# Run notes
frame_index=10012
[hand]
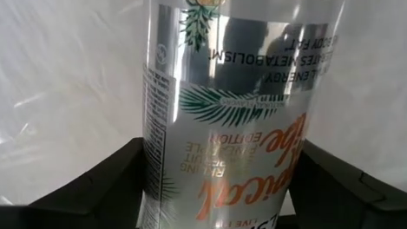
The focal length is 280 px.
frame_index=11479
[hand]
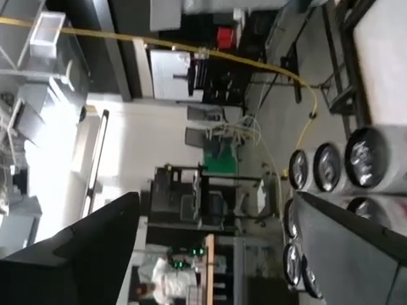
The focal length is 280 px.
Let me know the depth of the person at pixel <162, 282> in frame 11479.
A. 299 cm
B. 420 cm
A.

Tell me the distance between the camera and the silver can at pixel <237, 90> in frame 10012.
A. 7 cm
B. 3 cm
A.

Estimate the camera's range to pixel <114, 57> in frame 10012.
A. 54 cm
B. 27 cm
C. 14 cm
C.

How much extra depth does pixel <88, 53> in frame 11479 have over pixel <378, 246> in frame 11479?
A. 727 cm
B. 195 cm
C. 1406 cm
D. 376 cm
D.

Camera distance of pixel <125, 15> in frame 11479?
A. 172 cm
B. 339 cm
B.

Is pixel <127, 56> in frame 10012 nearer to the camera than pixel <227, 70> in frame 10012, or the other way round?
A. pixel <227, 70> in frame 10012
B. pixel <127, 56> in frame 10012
A.

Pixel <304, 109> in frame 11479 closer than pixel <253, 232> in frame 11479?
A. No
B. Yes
B.

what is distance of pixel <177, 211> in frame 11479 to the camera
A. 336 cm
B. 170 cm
A.

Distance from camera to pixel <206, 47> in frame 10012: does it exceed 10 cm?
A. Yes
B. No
B.

